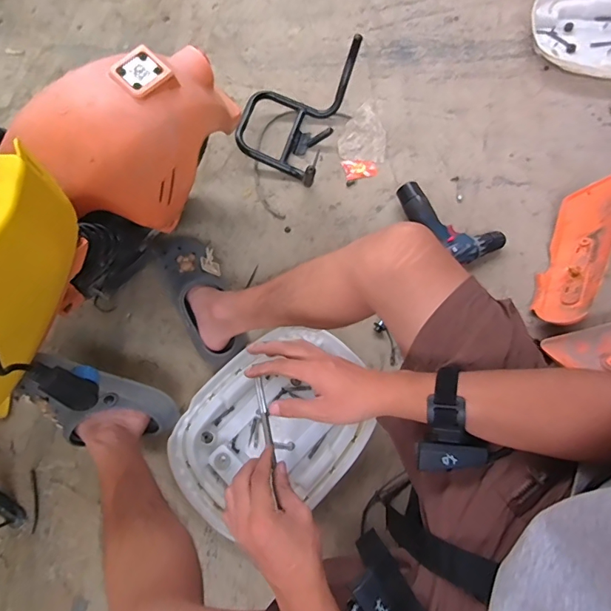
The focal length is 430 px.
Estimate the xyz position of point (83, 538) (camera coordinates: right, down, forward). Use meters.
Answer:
(-0.361, 0.380, 0.700)

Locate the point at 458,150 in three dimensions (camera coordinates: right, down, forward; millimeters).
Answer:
(338, -343, 949)

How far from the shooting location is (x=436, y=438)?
17.31 inches

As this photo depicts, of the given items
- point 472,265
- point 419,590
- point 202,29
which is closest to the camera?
point 419,590

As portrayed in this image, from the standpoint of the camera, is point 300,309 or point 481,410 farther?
point 300,309

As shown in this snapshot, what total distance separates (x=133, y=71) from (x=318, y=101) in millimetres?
564

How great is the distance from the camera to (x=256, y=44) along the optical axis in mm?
1059

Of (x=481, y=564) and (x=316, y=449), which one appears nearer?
(x=481, y=564)

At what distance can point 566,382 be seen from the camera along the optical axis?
1.284 feet

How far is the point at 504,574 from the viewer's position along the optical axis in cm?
34.9

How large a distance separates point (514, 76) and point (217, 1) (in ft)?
2.507

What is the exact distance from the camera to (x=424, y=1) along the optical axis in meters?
1.100

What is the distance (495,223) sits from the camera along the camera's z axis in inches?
34.78

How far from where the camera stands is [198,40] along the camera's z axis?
1.071 metres

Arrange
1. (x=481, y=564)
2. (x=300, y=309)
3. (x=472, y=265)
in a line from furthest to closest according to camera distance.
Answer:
1. (x=472, y=265)
2. (x=300, y=309)
3. (x=481, y=564)

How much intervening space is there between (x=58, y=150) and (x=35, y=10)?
93.6 cm

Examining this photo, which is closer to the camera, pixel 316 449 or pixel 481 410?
pixel 481 410

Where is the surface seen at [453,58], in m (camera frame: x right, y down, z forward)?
(0.356, -0.595, 1.036)

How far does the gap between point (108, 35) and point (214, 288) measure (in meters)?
0.811

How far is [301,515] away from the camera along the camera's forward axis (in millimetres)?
421

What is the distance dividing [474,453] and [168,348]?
0.579 meters

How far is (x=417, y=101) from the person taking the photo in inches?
39.21

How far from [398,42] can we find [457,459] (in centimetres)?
102.0
